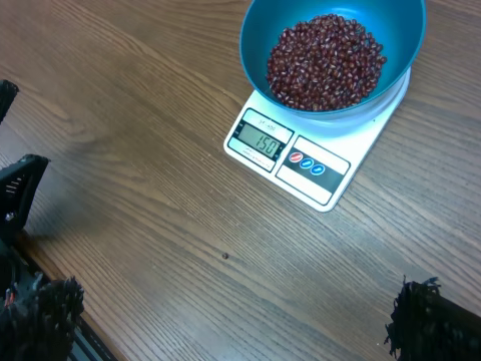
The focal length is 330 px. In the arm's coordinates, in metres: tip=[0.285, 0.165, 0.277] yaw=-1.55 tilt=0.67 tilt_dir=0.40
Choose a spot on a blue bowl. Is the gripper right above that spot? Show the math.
Blue bowl: at (391, 18)
Spot straight below the gripper: (314, 256)
Offset right in the picture ≈ 0.090 m
Offset up in the picture ≈ 0.236 m
Picture right, in the arm's axes = (cos(yaw), sin(yaw)) = (cos(-1.55), sin(-1.55)) = (0.021, -1.000)
Picture up, in the arm's axes = (-sin(yaw), cos(yaw)) = (1.000, 0.021)
Move = offset right * picture right + offset up * picture up = 0.090 * (0.021, -1.000) + 0.236 * (1.000, 0.021) = (0.238, -0.085) m
Goal = tip + move = (0.285, 0.165) + (0.238, -0.085) = (0.523, 0.080) m
Distance to move = sqrt(0.238^2 + (-0.085)^2) = 0.253 m
Lined up (within 0.02 m)? 0.253 >= 0.02, so no
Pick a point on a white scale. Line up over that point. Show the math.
White scale: at (305, 151)
Spot straight below the gripper: (314, 256)
Offset right in the picture ≈ -0.005 m
Offset up in the picture ≈ 0.116 m
Picture right, in the arm's axes = (cos(yaw), sin(yaw)) = (cos(-1.55), sin(-1.55)) = (0.021, -1.000)
Picture up, in the arm's axes = (-sin(yaw), cos(yaw)) = (1.000, 0.021)
Move = offset right * picture right + offset up * picture up = -0.005 * (0.021, -1.000) + 0.116 * (1.000, 0.021) = (0.116, 0.007) m
Goal = tip + move = (0.285, 0.165) + (0.116, 0.007) = (0.401, 0.172) m
Distance to move = sqrt(0.116^2 + 0.007^2) = 0.116 m
Lined up to begin with (within 0.02 m)? 0.116 >= 0.02, so no
